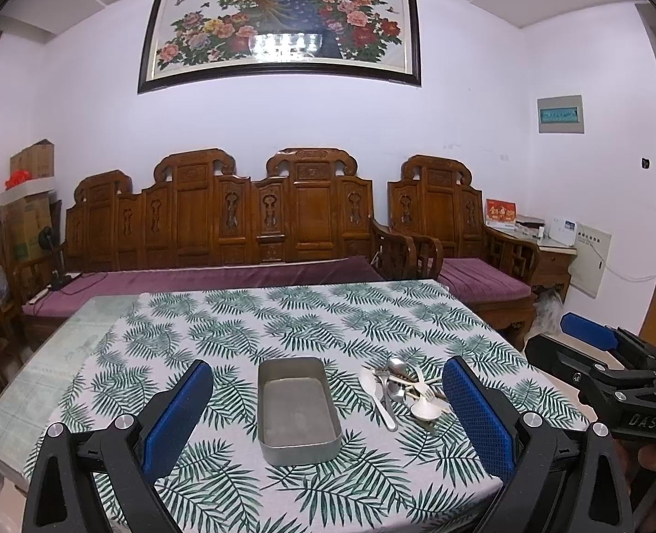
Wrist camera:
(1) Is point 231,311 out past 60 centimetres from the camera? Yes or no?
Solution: yes
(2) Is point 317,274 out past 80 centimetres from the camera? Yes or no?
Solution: yes
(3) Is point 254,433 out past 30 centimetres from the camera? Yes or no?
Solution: yes
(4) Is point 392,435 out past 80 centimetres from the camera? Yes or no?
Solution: no
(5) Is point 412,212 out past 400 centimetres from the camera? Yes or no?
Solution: no
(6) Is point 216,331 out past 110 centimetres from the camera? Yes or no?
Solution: no
